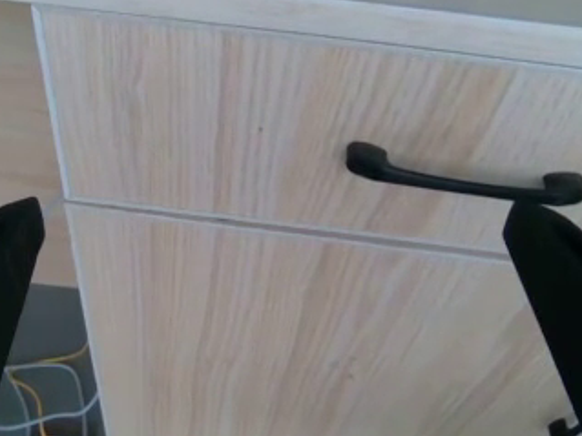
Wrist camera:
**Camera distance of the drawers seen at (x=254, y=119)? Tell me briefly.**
Roughly 333 mm from the viewpoint.

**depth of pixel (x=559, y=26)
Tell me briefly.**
Close to 286 mm.

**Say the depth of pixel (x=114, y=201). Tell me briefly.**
Pixel (x=114, y=201) sits about 384 mm away.

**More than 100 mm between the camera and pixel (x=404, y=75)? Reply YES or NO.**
YES.

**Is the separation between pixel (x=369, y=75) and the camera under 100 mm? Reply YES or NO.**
NO.

